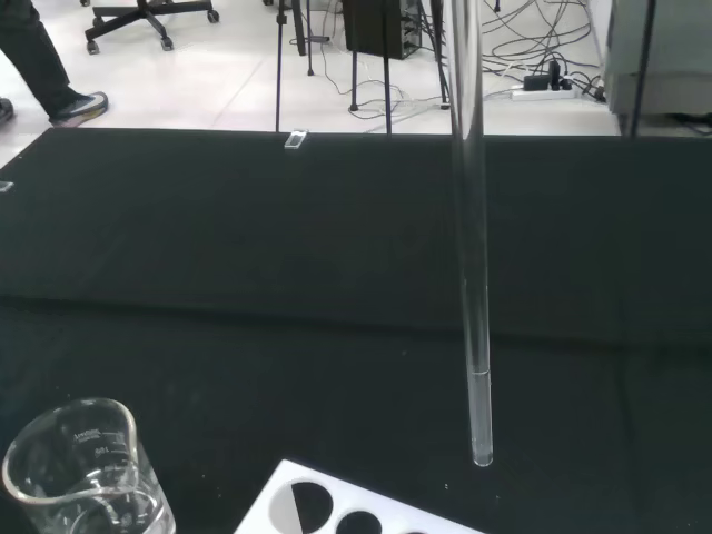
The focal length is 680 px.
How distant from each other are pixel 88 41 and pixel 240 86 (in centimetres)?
91.7

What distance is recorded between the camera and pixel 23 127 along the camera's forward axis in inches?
104.09

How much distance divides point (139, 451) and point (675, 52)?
6.920 ft

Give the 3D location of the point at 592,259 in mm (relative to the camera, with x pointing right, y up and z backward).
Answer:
(205, 7, -601)

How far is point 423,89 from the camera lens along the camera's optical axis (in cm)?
263.0

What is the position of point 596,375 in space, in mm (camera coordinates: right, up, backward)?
(172, -78, -496)

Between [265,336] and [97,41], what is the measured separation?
127.00 inches

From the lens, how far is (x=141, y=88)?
2840mm

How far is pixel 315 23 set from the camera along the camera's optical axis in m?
3.183

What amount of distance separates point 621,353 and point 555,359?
0.161 ft

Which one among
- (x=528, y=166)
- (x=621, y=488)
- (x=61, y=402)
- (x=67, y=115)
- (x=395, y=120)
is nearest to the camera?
(x=621, y=488)

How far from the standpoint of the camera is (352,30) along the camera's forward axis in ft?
9.011

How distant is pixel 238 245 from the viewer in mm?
662

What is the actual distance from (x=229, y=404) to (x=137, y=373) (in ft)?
0.284

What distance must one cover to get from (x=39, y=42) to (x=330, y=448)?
98.06 inches

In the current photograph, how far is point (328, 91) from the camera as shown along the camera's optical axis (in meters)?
2.657

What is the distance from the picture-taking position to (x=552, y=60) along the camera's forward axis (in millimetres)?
2643

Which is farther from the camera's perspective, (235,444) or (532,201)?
(532,201)

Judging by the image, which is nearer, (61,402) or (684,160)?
(61,402)

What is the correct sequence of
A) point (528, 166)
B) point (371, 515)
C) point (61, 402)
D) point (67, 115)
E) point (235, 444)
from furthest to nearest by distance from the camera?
point (67, 115)
point (528, 166)
point (61, 402)
point (235, 444)
point (371, 515)

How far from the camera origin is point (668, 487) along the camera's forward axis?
16.57 inches

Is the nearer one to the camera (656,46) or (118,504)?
(118,504)

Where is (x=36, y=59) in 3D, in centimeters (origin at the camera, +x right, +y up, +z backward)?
(-117.4, 76.0, -249.4)
